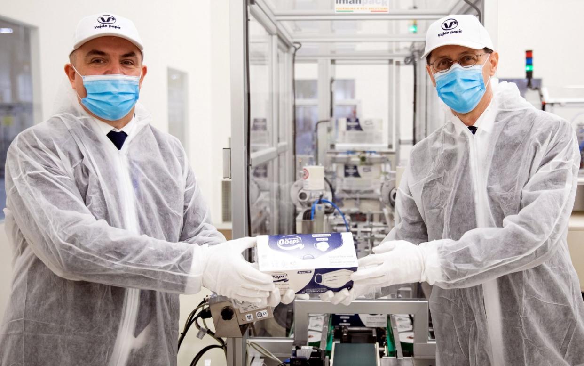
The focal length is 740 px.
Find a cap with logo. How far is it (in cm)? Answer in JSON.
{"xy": [457, 33], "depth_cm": 208.3}
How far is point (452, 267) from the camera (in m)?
1.923
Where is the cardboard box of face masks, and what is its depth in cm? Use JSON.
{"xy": [308, 261], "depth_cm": 191.8}
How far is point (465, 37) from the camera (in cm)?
208.1
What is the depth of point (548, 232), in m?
1.909
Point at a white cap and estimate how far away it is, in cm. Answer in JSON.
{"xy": [106, 29], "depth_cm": 204.4}
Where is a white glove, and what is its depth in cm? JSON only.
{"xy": [392, 264], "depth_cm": 195.9}
